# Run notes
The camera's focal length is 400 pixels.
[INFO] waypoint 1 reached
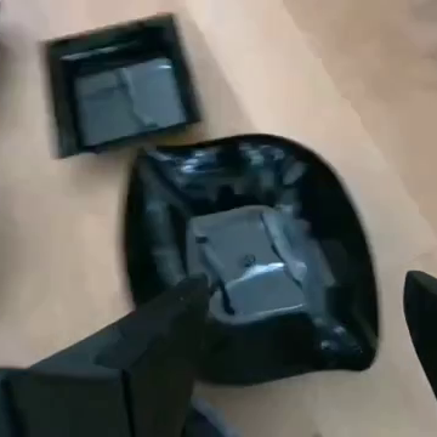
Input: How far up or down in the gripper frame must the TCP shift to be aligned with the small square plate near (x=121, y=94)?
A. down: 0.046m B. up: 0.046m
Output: B
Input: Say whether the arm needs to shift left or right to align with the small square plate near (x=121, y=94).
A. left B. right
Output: A
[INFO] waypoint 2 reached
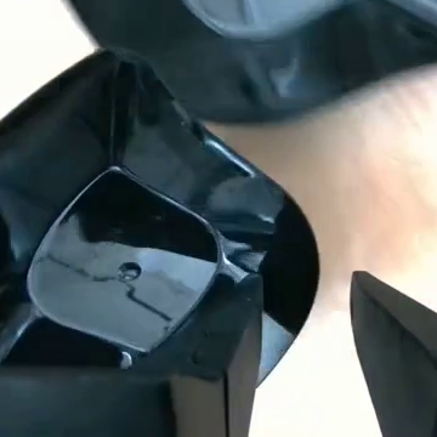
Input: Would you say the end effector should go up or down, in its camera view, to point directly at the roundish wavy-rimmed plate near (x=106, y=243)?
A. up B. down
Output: A
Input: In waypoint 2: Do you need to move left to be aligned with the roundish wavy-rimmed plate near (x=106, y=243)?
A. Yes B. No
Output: A
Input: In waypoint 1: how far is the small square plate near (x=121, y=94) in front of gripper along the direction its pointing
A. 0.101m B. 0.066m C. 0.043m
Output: A
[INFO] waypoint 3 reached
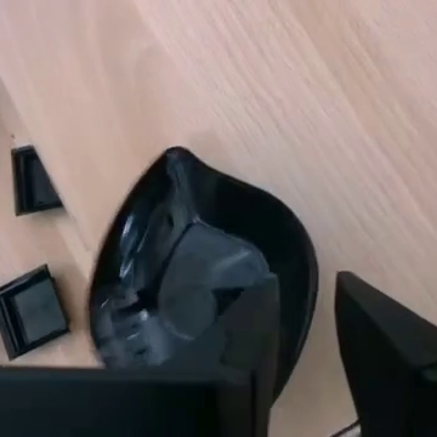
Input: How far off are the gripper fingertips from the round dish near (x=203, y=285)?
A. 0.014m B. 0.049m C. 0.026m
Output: B
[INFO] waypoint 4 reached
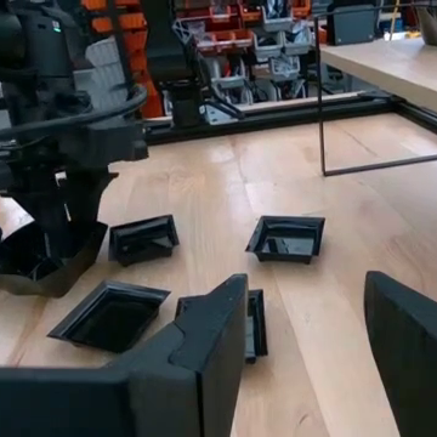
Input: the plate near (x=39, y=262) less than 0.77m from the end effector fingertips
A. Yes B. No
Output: A
